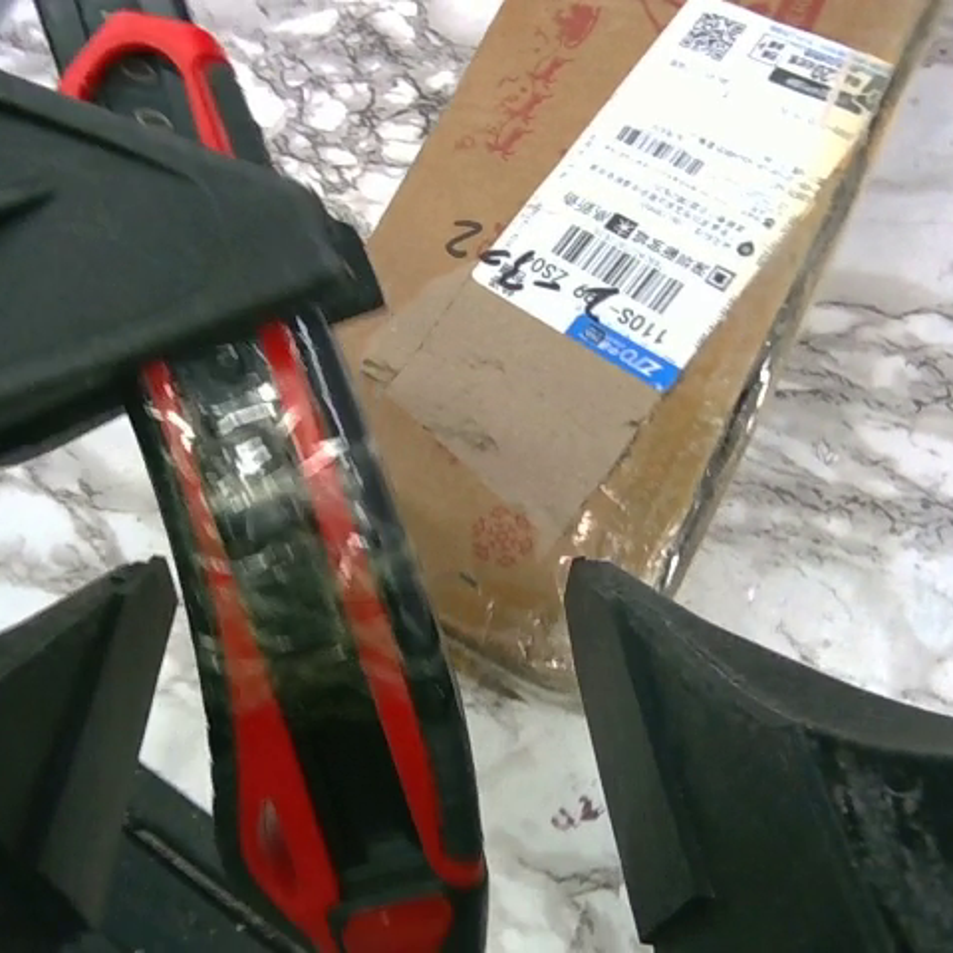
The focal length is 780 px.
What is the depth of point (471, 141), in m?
0.274
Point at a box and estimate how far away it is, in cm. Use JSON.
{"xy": [600, 249], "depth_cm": 25.0}
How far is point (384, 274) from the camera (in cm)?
26.9
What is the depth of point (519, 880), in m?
0.324
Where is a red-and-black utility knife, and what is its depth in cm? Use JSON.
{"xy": [340, 749], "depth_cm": 10.9}
